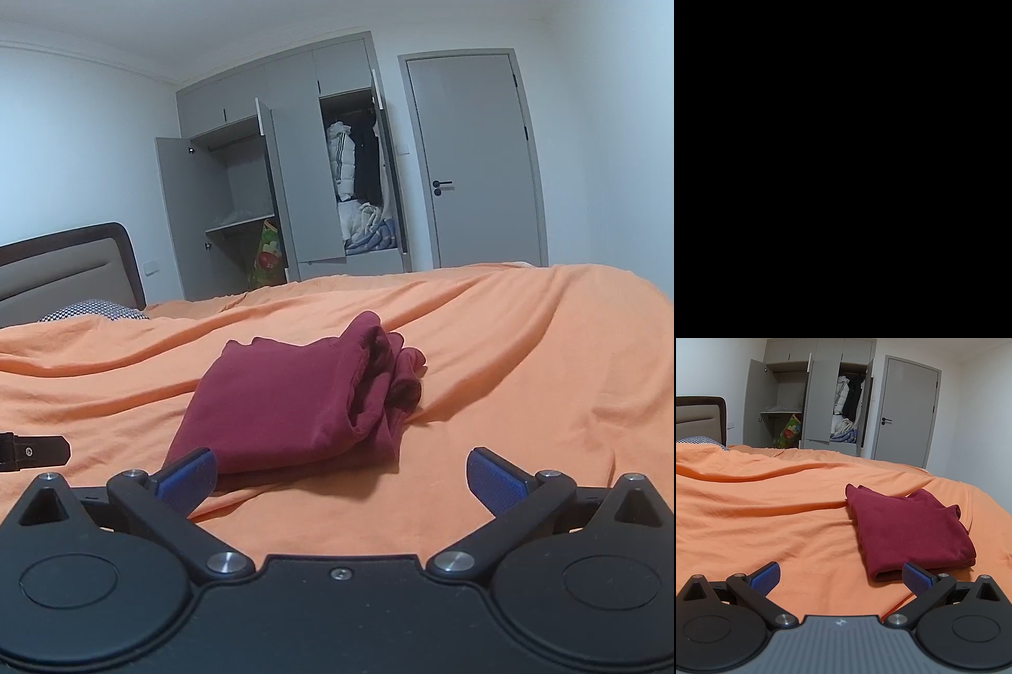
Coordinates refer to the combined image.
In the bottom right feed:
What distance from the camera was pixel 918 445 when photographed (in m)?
2.73

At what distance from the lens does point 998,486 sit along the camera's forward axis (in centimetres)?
150.9

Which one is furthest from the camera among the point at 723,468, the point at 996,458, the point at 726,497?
the point at 996,458

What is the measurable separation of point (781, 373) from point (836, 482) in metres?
3.47

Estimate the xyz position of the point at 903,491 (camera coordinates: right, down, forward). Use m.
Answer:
(0.202, -0.053, 0.638)

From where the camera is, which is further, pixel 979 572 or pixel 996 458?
pixel 996 458

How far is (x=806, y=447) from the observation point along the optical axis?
2863 millimetres

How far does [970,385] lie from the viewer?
1933mm

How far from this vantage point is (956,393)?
7.560 ft

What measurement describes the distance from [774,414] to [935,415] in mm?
2690

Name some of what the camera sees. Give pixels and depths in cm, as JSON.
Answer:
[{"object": "bed", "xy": [736, 506], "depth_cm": 34.8}]

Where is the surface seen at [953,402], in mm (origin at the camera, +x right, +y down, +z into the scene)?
(1731, -1682, 2373)

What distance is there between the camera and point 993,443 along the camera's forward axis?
1.60 meters

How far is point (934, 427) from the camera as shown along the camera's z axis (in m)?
2.59

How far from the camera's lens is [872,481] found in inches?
26.97

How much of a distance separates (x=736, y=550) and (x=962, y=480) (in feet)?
8.92

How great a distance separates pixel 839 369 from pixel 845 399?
0.51 metres

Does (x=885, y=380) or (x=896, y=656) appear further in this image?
(x=885, y=380)
